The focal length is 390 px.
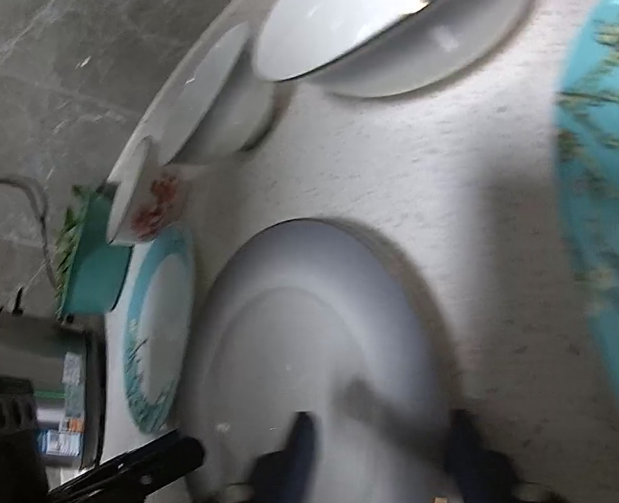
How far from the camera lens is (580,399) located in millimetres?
92

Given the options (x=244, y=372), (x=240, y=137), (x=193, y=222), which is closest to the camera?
(x=244, y=372)

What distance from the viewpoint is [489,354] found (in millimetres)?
120

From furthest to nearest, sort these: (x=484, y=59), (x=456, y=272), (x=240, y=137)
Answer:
(x=240, y=137) → (x=484, y=59) → (x=456, y=272)

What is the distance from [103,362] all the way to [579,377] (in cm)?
61.3

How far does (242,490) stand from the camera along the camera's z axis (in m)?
0.08

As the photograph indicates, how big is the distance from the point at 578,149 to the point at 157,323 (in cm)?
36.7

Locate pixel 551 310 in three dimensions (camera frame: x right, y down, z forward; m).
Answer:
(0.078, 0.017, 0.108)

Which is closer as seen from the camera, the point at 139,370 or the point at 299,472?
the point at 299,472

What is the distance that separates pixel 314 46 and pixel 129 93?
314mm

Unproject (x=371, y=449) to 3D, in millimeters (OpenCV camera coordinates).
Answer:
(23, 77, 137)

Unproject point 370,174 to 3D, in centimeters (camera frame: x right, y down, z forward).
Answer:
(2.9, -3.9, 19.2)

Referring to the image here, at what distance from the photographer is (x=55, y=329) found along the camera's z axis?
19.85 inches

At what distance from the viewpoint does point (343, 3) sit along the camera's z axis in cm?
22.9

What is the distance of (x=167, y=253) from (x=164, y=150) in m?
0.11

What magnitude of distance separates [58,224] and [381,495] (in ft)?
2.58

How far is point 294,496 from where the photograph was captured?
83 mm

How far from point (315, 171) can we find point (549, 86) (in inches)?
5.37

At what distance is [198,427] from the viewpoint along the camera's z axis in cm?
23.8

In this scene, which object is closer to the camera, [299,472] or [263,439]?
[299,472]

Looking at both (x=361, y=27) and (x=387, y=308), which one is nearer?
(x=387, y=308)

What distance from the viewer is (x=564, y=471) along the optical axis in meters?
0.09

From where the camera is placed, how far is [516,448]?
10.2cm
